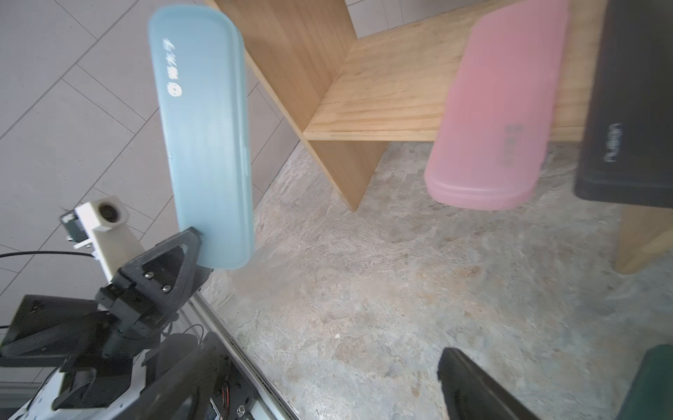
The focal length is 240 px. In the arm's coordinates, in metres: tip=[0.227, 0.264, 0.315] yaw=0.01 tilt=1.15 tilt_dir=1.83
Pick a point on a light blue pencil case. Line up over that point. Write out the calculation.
Light blue pencil case: at (208, 138)
Spot straight below the gripper: (439, 389)
Gap right in the picture ≈ -0.110 m
Gap up in the picture ≈ 0.169 m
Picture right, in the arm's axes = (cos(yaw), sin(yaw)) = (cos(0.01), sin(0.01)) = (1.000, 0.010)
Picture up, in the arm's axes = (-sin(yaw), cos(yaw)) = (-0.010, 1.000)
Move = gap right × picture right + gap up × picture up = -0.110 × (1.000, 0.010) + 0.169 × (-0.010, 1.000) = (-0.112, 0.168) m
Target = tip + move = (0.227, 0.264) + (-0.112, 0.168) = (0.115, 0.432) m
Distance to move = √((-0.112)² + 0.168²) = 0.202 m
Lined up already (within 0.02 m)? 0.202 ≥ 0.02, so no
